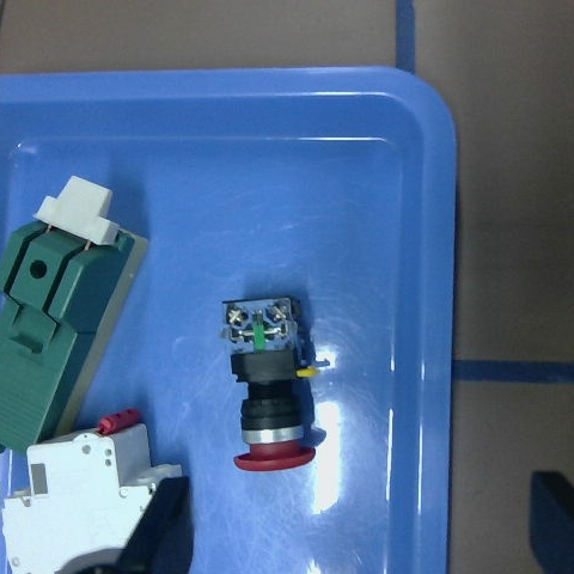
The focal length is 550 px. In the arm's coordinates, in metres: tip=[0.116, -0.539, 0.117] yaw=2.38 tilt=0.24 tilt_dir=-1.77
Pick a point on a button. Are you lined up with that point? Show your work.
Button: at (264, 384)
Where the gripper would land: (371, 425)
Error right in the picture ≈ -0.048 m
Error up in the picture ≈ 0.023 m
Picture right, in the arm's axes = (cos(yaw), sin(yaw)) = (cos(2.38), sin(2.38)) = (-0.724, 0.690)
Picture up, in the arm's axes = (-sin(yaw), cos(yaw)) = (-0.690, -0.724)
Move = error right × picture right + error up × picture up = -0.048 × (-0.724, 0.690) + 0.023 × (-0.690, -0.724) = (0.019, -0.050) m
New position = tip + move = (0.116, -0.539) + (0.019, -0.050) = (0.135, -0.589) m
Distance to move = √(0.019² + (-0.050)²) = 0.053 m
Lined up (within 0.02 m)? 0.053 ≥ 0.02, so no
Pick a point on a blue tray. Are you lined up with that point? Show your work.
Blue tray: at (431, 238)
Where the gripper would land: (371, 425)
Error right in the picture ≈ 0.030 m
Error up in the picture ≈ 0.087 m
Picture right, in the arm's axes = (cos(yaw), sin(yaw)) = (cos(2.38), sin(2.38)) = (-0.724, 0.690)
Picture up, in the arm's axes = (-sin(yaw), cos(yaw)) = (-0.690, -0.724)
Move = error right × picture right + error up × picture up = 0.030 × (-0.724, 0.690) + 0.087 × (-0.690, -0.724) = (-0.082, -0.042) m
New position = tip + move = (0.116, -0.539) + (-0.082, -0.042) = (0.034, -0.581) m
Distance to move = √((-0.082)² + (-0.042)²) = 0.092 m
Lined up (within 0.02 m)? 0.092 ≥ 0.02, so no
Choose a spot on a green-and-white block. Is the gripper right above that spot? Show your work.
Green-and-white block: at (48, 322)
Where the gripper would land: (371, 425)
Error right in the picture ≈ -0.153 m
Error up in the picture ≈ 0.055 m
Picture right, in the arm's axes = (cos(yaw), sin(yaw)) = (cos(2.38), sin(2.38)) = (-0.724, 0.690)
Picture up, in the arm's axes = (-sin(yaw), cos(yaw)) = (-0.690, -0.724)
Move = error right × picture right + error up × picture up = -0.153 × (-0.724, 0.690) + 0.055 × (-0.690, -0.724) = (0.073, -0.145) m
New position = tip + move = (0.116, -0.539) + (0.073, -0.145) = (0.189, -0.684) m
Distance to move = √(0.073² + (-0.145)²) = 0.162 m
Lined up (within 0.02 m)? 0.162 ≥ 0.02, so no
